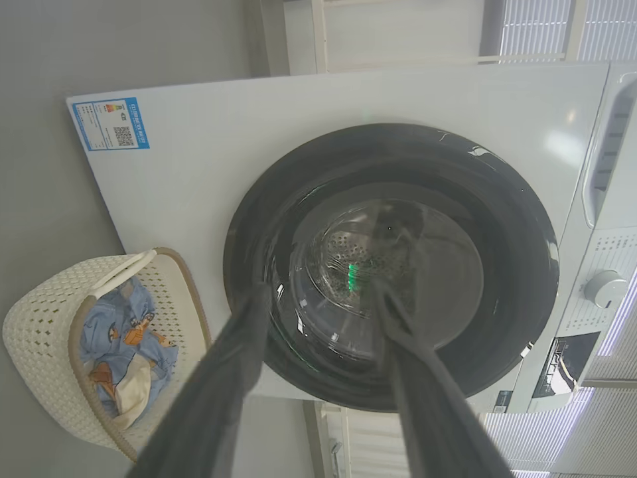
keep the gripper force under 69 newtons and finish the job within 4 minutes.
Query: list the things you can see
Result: washing machine, laundry basket, clothes, sticker label, gripper fingers
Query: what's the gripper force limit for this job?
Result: 69 newtons
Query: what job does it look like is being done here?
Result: it looks like laundry is being done with a front-loading washing machine.
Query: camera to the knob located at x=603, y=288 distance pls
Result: 44.0 cm
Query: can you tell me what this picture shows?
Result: a gripper is in front of a white washing machine with a dark round door, and a basket of clothes sits on the grey floor nearby.
